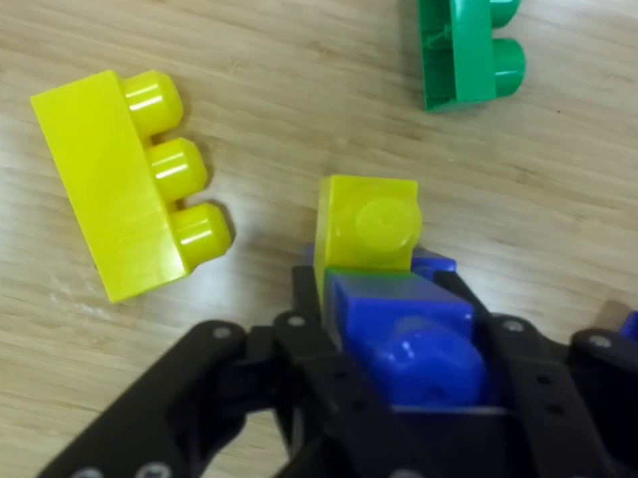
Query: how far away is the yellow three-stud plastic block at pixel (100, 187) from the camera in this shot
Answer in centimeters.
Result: 20.9cm
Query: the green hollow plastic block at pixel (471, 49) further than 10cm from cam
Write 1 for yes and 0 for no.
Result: 1
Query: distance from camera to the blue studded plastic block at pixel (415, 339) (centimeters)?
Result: 12.0cm
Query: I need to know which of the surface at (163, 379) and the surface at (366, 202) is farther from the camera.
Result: The surface at (366, 202)
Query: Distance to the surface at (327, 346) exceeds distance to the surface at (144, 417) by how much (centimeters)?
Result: 2.5cm
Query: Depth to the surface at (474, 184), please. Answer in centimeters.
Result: 25.3cm
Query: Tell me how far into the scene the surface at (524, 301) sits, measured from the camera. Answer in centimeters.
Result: 26.2cm
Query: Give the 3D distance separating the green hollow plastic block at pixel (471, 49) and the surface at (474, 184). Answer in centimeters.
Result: 6.7cm
